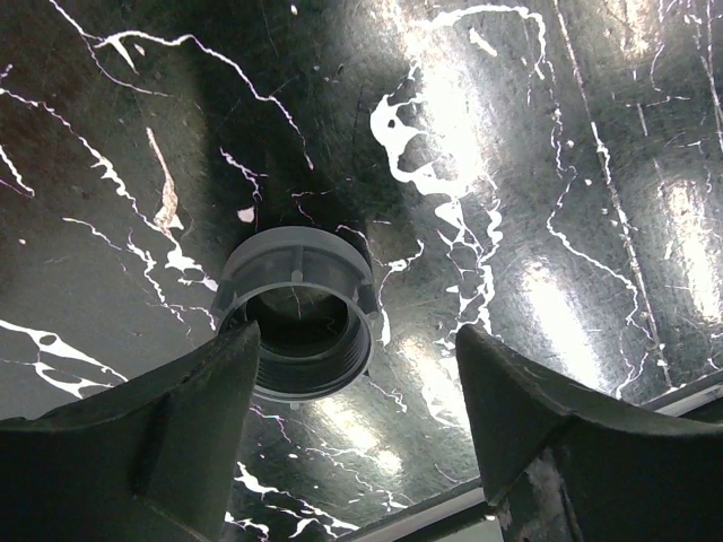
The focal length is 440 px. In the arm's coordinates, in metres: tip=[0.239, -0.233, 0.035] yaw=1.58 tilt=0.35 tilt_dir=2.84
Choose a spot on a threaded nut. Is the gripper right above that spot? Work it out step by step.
Threaded nut: at (296, 254)
Going straight down, the gripper lands at: (357, 332)
Error right in the image ≈ -0.019 m
Error up in the image ≈ 0.028 m
Image right, in the arm's axes = (cos(yaw), sin(yaw)) = (cos(1.58), sin(1.58)) = (-0.009, 1.000)
Image up, in the arm's axes = (-sin(yaw), cos(yaw)) = (-1.000, -0.009)
Move = error right × image right + error up × image up = -0.019 × (-0.009, 1.000) + 0.028 × (-1.000, -0.009) = (-0.028, -0.019) m
Target = tip + move = (0.239, -0.233) + (-0.028, -0.019) = (0.211, -0.252) m
Length of the move = √((-0.028)² + (-0.019)²) = 0.034 m
Lined up (within 0.02 m)? 0.034 ≥ 0.02, so no
